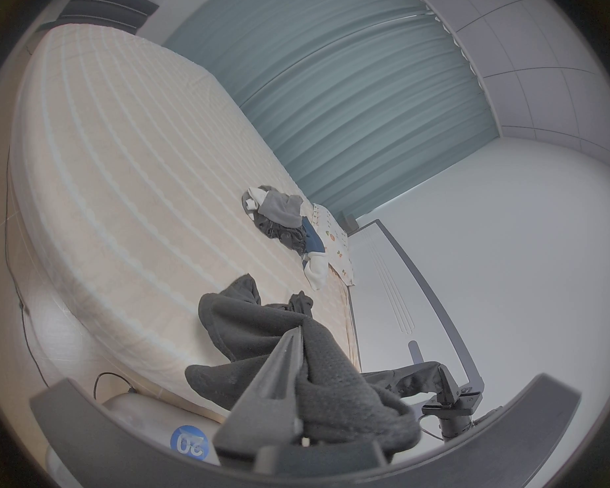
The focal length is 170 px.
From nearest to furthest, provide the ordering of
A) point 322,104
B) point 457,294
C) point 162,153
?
point 162,153, point 457,294, point 322,104

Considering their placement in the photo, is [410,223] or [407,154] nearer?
[410,223]

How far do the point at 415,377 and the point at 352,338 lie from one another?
1.991 feet

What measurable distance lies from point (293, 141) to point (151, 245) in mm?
1663

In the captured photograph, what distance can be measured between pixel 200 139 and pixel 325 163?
4.431 feet

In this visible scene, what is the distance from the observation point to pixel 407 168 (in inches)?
61.65

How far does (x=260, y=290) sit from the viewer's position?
436mm

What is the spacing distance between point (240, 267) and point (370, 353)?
26.25 inches

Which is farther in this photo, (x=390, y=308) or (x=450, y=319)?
(x=390, y=308)

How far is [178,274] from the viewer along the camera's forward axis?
0.265 m

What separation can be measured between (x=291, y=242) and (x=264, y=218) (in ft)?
0.559

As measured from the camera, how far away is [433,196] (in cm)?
128.6

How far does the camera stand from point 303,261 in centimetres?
75.4

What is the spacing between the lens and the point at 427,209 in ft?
3.988

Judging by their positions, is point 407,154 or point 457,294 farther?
point 407,154

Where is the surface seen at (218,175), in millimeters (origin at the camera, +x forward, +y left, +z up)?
(507, 286, 226)

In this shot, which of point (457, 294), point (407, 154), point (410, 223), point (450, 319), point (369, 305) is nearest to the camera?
point (450, 319)

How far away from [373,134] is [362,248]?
44.61 inches

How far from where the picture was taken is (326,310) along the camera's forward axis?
71.9 centimetres

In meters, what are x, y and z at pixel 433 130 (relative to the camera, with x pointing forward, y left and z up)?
(1.316, -1.337, 1.181)

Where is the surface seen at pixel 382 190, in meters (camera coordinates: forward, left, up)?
(1.721, -0.841, 0.584)

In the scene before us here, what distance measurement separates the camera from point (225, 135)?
685 millimetres

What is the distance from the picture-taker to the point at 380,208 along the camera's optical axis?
1.751 metres
